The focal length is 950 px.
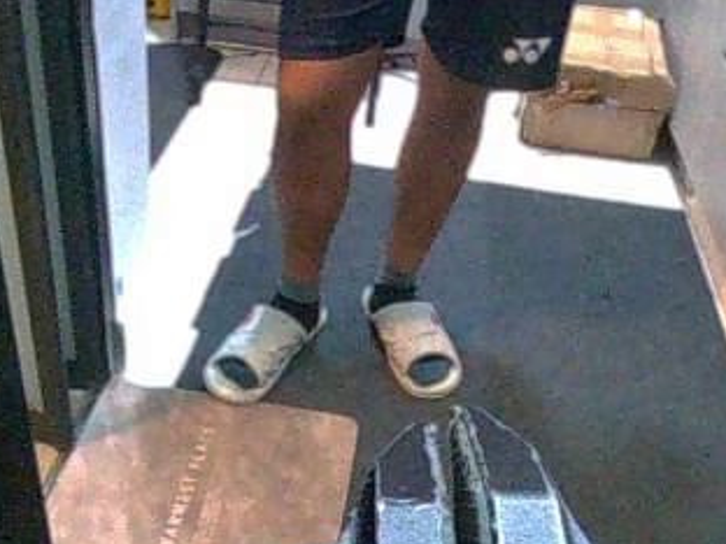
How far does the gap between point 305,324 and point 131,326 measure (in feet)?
0.81

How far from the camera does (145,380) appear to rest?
129.0cm

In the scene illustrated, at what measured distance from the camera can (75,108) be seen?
1.06 meters

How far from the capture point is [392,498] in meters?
0.09

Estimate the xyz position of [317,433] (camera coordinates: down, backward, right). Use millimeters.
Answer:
(212, -1227, -60)

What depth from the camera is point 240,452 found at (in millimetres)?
1186

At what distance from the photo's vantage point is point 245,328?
4.293 ft

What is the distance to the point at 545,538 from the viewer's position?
0.263ft

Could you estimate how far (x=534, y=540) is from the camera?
80mm

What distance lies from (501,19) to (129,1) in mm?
452

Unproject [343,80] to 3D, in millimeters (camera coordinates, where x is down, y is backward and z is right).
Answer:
(-218, -1102, -24)

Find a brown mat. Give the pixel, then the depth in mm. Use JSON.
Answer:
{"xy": [191, 507], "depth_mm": 1103}

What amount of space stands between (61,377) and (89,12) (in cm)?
43.0

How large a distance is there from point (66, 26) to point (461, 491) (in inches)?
40.23

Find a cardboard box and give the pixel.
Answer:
(610, 80)

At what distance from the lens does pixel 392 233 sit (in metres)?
1.37
